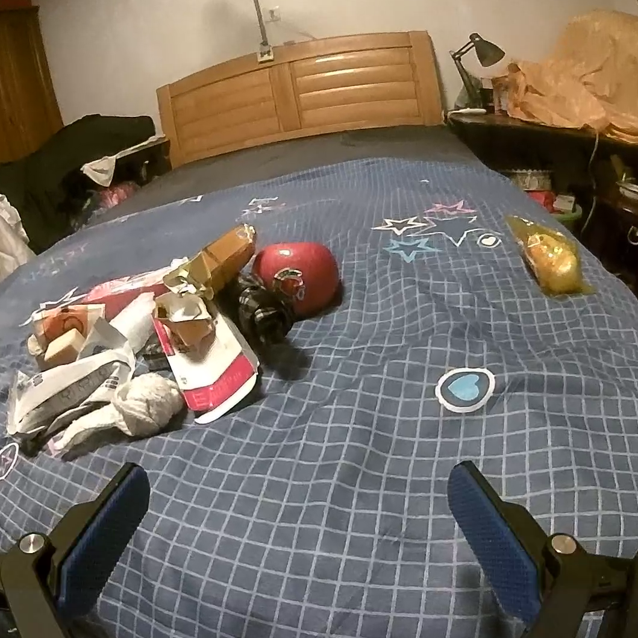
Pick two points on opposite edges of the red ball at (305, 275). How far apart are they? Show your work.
Real size ≈ 7.4 cm
Edges: (273, 244), (331, 300)
Size in the image = sqrt((331 - 273)^2 + (300 - 244)^2) = 81 px
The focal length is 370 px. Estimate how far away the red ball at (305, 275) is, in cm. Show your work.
Distance = focal length * real size / size in the image = 370 * 7.4 / 81 = 33.8 cm
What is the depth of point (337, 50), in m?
1.36
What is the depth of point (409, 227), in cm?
45.0
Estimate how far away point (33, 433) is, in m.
0.24
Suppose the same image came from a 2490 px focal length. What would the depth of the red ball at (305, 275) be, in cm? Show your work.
Distance = focal length * real size / size in the image = 2490 * 7.4 / 81 = 227.5 cm
